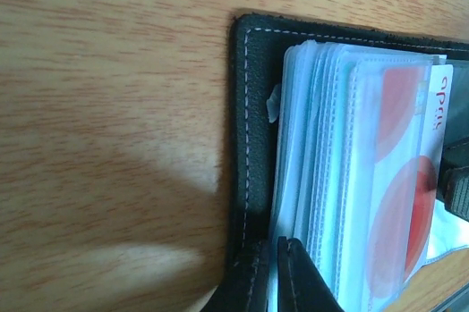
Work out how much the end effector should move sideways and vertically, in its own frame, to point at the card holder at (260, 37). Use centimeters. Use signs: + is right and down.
(-0.3, -5.6)
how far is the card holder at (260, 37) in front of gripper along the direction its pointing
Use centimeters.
1.4
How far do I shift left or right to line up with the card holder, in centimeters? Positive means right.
-0.3
